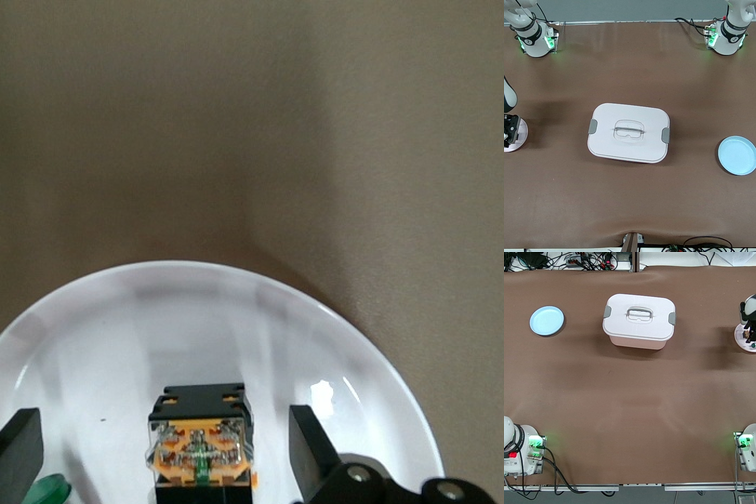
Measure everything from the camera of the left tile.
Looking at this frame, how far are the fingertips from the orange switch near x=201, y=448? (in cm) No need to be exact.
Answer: 3 cm.
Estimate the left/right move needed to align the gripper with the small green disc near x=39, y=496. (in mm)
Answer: Left by 47 mm.
